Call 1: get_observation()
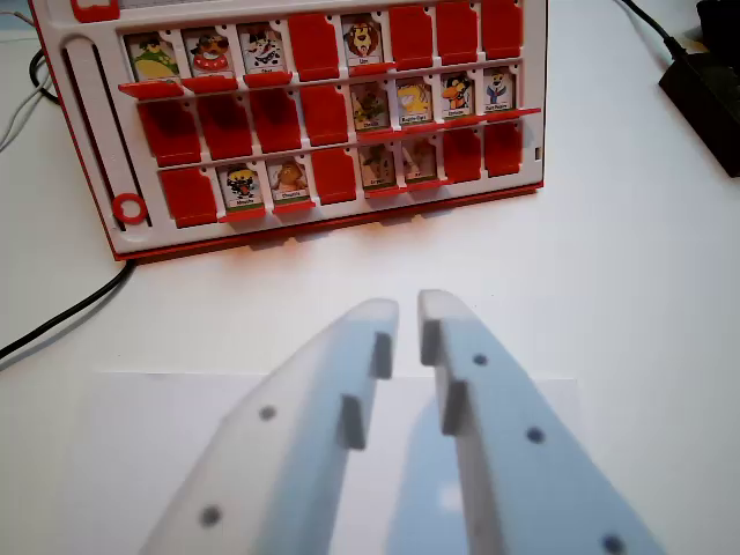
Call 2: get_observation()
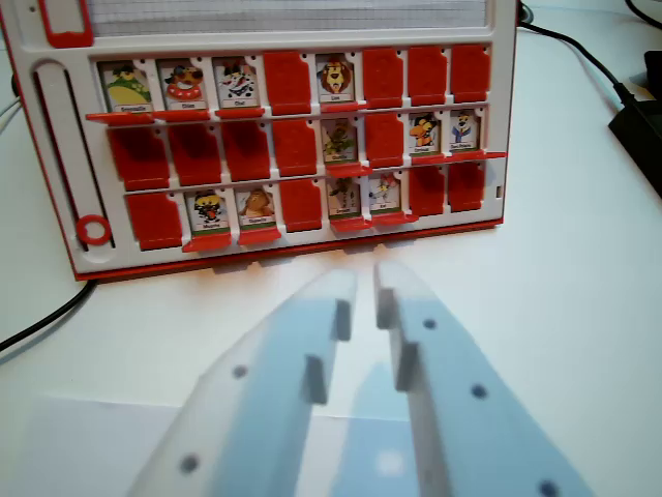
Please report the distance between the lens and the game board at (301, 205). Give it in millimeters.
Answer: Around 248 mm.
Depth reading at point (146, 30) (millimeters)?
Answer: The camera is 204 mm from point (146, 30).
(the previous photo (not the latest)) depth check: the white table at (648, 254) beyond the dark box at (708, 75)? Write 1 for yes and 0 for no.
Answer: 0
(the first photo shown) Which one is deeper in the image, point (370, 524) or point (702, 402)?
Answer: Point (702, 402) is the more distant one.
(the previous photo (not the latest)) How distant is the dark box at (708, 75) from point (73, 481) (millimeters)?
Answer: About 542 mm, straight-line.
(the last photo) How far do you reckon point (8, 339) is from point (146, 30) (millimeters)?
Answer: Just about 197 mm.
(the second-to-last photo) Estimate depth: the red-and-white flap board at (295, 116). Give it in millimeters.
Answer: Looks like 256 mm.
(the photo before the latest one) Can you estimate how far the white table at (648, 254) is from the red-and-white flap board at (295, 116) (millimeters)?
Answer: The distance is about 266 mm.
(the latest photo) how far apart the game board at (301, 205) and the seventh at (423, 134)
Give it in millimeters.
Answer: Close to 102 mm.
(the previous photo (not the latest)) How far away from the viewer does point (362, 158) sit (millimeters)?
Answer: Estimated at 280 mm.
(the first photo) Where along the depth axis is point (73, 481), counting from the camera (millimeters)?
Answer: Maybe 208 mm.
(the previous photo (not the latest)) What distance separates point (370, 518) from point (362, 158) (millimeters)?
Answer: About 218 mm apart.
